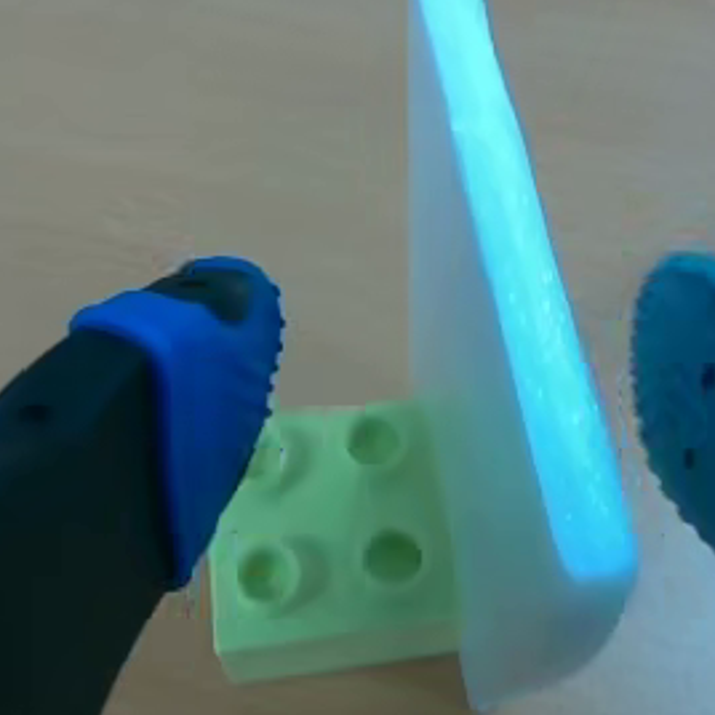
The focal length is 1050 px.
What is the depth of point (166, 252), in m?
0.21
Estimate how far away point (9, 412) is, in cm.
9.9
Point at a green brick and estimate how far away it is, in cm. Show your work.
Position in the image: (326, 564)
Edge pixels: (315, 408), (339, 668)
Apparent size = √((339 - 315)² + (668 - 408)²) = 261 px
Physical size ≈ 4.0 cm
Distance = focal length × physical size / apparent size = 1050 × 4.0 / 261 = 16.1 cm
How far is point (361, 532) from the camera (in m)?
0.16
